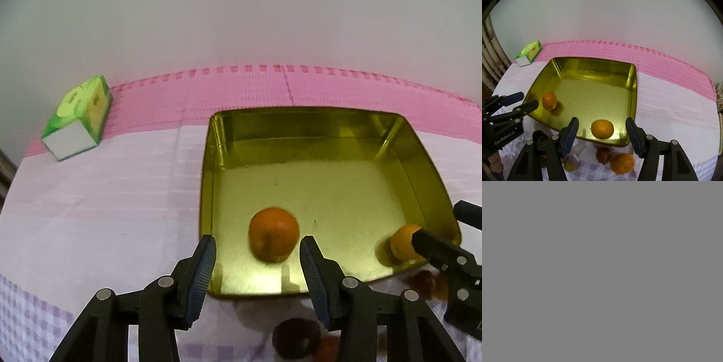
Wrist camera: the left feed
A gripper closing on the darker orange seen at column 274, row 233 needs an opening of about 4 cm.
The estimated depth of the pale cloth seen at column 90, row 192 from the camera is 21 cm.
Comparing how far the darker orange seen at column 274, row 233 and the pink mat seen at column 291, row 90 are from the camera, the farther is the pink mat.
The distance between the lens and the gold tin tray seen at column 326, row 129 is 24 cm.
